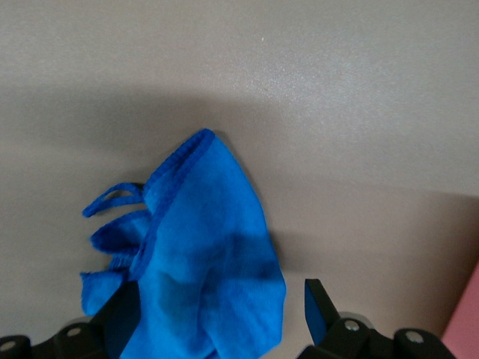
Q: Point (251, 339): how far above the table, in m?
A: 0.028 meters
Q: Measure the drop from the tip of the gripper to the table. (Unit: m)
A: 0.032 meters
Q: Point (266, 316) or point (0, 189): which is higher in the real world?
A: Point (266, 316)
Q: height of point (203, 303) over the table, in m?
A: 0.027 meters
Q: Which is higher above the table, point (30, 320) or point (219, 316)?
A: Point (219, 316)
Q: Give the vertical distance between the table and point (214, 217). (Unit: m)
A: 0.020 meters
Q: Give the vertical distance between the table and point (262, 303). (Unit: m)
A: 0.022 meters
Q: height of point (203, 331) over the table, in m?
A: 0.031 meters
